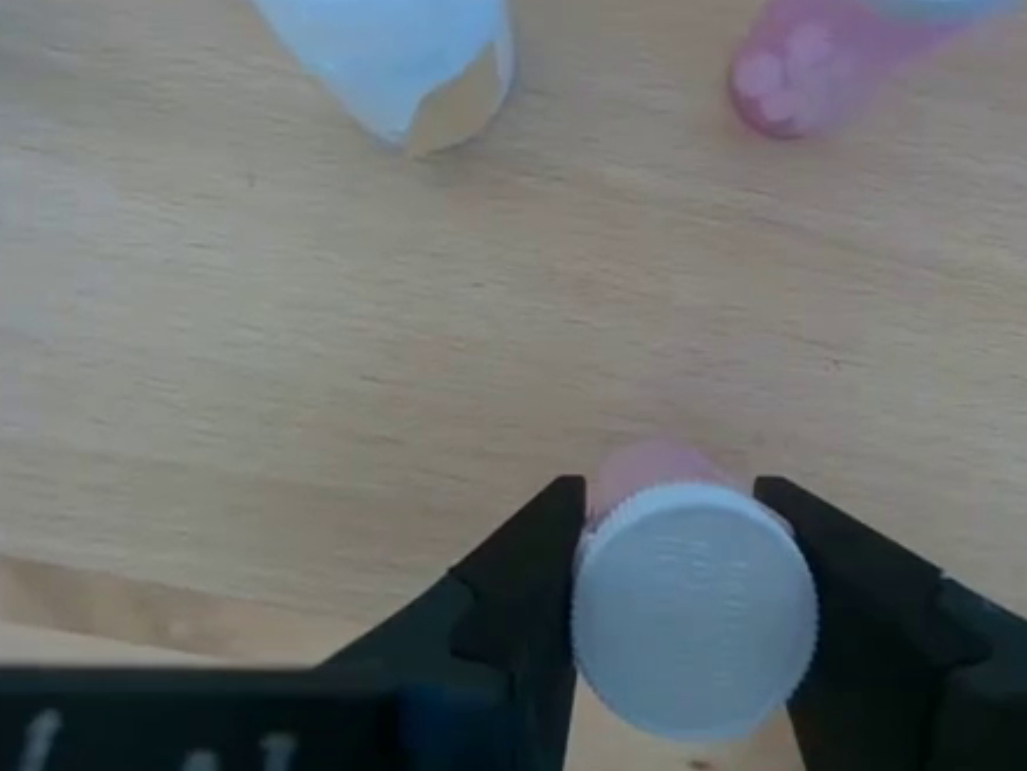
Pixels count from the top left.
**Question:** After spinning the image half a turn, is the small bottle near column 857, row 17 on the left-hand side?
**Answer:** yes

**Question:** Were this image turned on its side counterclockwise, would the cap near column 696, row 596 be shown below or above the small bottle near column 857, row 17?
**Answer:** below

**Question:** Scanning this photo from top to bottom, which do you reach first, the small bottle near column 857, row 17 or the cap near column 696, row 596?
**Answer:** the small bottle

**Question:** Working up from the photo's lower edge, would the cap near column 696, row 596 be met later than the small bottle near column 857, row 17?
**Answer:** no

